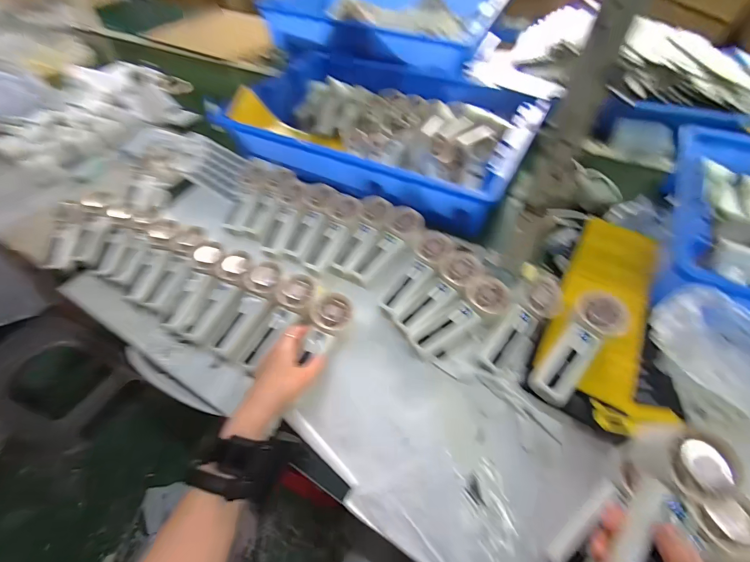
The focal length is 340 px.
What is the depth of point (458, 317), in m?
0.457
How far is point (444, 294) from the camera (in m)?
0.484
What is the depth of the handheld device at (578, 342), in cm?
41.6
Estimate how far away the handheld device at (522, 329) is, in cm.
45.7
